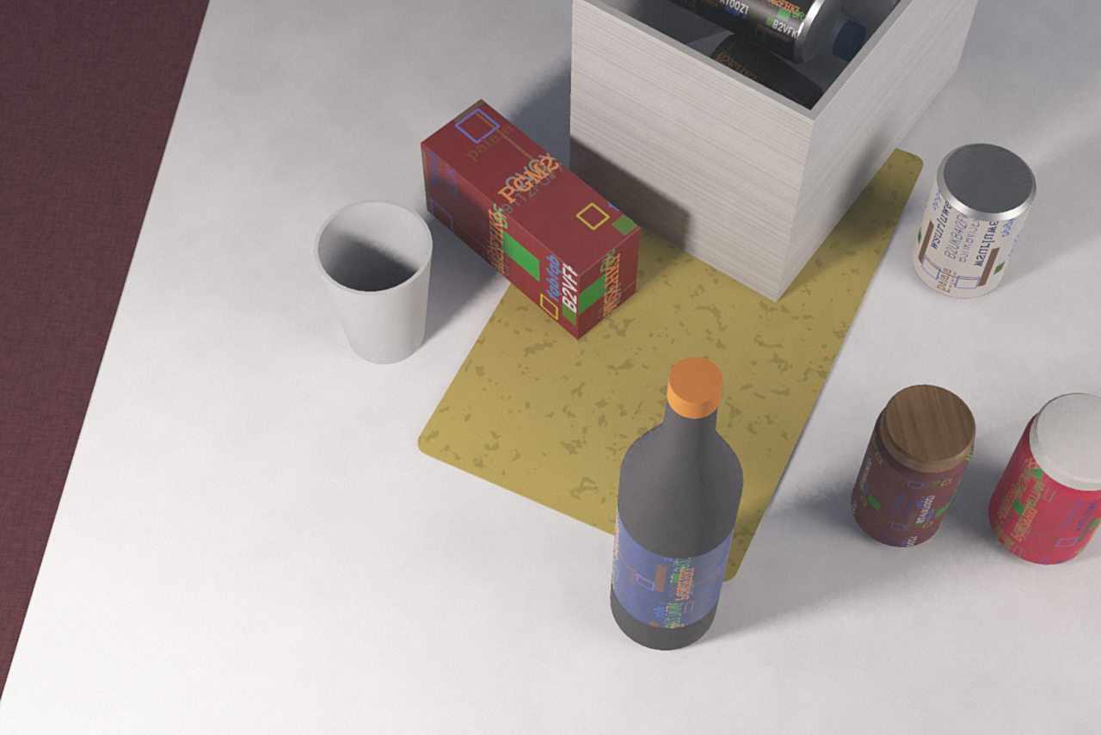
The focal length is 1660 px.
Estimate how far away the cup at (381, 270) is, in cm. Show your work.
True size ≈ 12.6 cm
Endpoints: (354, 203), (415, 351)
Apparent size = √((415 − 354)² + (351 − 203)²) = 160 px
Distance = focal length × true size / apparent size = 1660 × 12.6 / 160 = 130.7 cm
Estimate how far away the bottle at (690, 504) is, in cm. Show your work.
True size ≈ 7.4 cm
Endpoints: (617, 498), (738, 508)
Apparent size = √((738 − 617)² + (508 − 498)²) = 121 px
Distance = focal length × true size / apparent size = 1660 × 7.4 / 121 = 101.5 cm
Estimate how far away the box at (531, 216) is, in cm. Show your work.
True size ≈ 19.8 cm
Endpoints: (433, 132), (626, 299)
Apparent size = √((626 − 433)² + (299 − 132)²) = 255 px
Distance = focal length × true size / apparent size = 1660 × 19.8 / 255 = 128.9 cm
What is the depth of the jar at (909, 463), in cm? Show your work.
True size ≈ 6.5 cm
Endpoints: (868, 445), (957, 485)
Apparent size = √((957 − 868)² + (485 − 445)²) = 98 px
Distance = focal length × true size / apparent size = 1660 × 6.5 / 98 = 110.1 cm
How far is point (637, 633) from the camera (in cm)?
114.7
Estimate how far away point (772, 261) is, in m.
1.275
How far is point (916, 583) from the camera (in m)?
1.189
